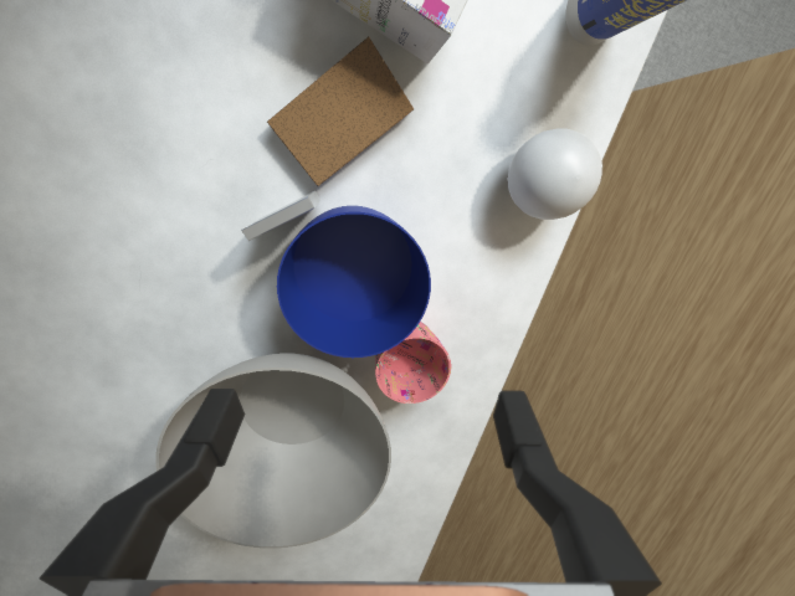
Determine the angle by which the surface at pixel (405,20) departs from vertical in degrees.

0

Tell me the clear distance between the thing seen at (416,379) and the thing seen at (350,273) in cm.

0.6

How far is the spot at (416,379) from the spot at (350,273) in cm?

11.7

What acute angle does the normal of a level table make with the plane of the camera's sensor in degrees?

69

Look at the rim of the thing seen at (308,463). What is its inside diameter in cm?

16.7

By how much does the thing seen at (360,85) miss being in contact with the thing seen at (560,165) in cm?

8.4

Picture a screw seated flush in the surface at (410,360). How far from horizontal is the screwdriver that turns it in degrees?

90

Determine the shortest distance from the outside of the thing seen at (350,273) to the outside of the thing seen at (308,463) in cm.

1.0

